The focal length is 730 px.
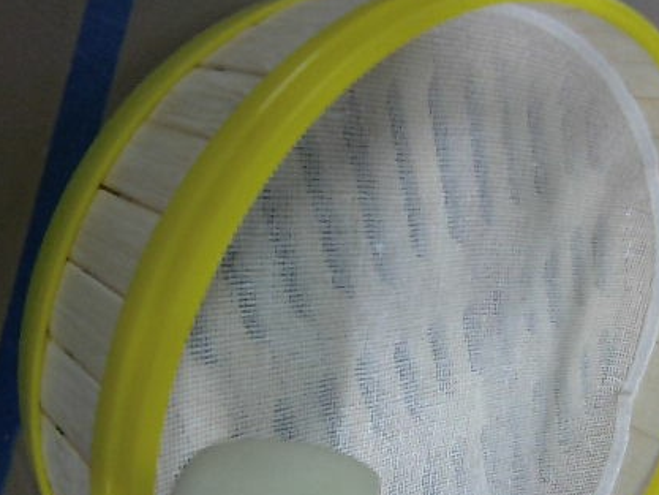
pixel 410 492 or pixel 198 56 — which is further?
pixel 410 492

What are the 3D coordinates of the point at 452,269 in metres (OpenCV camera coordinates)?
(0.039, 0.007, 0.229)

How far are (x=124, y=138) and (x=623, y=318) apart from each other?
199 mm

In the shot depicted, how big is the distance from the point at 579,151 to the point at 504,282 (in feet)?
0.169

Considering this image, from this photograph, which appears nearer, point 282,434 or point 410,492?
point 282,434

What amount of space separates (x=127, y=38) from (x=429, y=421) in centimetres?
14.4

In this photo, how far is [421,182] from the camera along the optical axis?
8.35 inches

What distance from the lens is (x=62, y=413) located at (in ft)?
0.542

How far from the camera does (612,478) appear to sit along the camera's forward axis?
10.67 inches

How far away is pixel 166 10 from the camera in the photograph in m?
0.188

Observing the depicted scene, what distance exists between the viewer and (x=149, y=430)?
141mm

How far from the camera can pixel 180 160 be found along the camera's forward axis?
0.508ft

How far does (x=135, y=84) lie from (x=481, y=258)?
0.116m

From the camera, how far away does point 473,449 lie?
25.2cm

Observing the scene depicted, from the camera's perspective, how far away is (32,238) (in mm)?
183

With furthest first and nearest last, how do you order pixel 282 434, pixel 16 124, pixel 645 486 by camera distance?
1. pixel 645 486
2. pixel 282 434
3. pixel 16 124

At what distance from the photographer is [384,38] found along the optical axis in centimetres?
15.1

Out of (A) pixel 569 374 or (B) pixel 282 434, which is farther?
(A) pixel 569 374

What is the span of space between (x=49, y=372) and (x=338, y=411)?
0.080m

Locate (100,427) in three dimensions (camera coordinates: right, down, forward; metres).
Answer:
(-0.044, 0.035, 0.144)

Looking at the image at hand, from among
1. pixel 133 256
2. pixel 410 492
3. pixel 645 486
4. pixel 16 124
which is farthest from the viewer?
pixel 645 486

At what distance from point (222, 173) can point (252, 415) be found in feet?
0.261

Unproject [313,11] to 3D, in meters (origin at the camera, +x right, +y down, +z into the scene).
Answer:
(-0.003, -0.055, 0.177)
